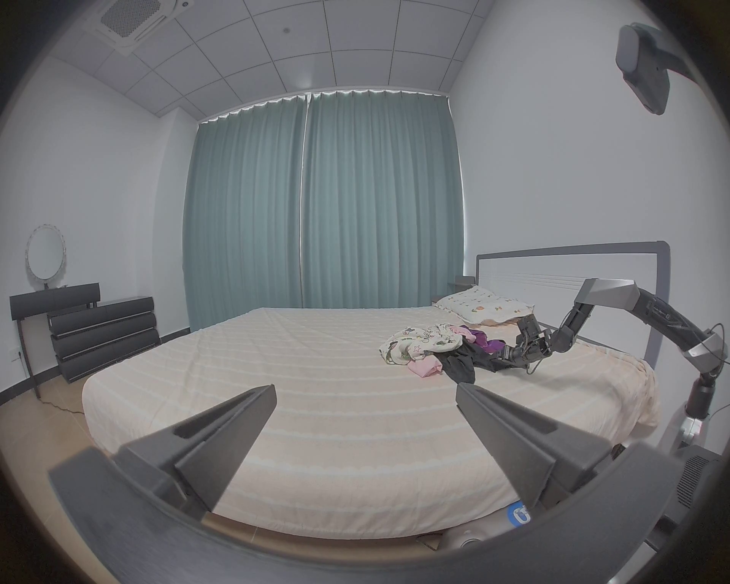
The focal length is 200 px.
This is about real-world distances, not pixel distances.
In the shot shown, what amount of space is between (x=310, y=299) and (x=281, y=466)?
1800 millimetres

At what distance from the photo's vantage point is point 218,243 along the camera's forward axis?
192.2 cm

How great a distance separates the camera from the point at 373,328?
3.524ft

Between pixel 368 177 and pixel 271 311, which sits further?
pixel 368 177

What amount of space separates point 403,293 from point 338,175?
1.391m

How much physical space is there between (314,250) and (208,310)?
5.040 feet

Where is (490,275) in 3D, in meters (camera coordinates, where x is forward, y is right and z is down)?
(1.421, 1.021, -0.130)

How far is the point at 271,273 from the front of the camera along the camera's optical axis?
1962 millimetres

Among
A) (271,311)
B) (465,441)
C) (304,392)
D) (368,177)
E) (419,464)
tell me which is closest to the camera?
(419,464)

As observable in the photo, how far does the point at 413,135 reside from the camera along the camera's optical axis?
5.817ft

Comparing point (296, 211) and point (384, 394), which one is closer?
point (384, 394)

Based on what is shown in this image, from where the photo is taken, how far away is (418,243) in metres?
1.938

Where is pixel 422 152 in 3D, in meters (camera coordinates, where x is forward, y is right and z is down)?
(1.800, 0.639, -1.504)

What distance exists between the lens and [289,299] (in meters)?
1.993

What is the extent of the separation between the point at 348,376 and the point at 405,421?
0.247m

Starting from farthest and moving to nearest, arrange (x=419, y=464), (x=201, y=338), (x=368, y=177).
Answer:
(x=368, y=177)
(x=201, y=338)
(x=419, y=464)

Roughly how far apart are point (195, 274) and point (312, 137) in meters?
2.119

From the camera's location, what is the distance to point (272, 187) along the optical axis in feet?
6.071

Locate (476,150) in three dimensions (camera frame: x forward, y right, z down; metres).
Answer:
(1.435, 1.053, -1.317)

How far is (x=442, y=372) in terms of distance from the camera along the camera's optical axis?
1.911 feet

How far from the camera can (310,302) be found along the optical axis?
200.1cm

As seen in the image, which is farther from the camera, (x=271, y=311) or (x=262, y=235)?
(x=262, y=235)

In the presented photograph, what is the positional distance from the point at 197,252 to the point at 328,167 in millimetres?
1841
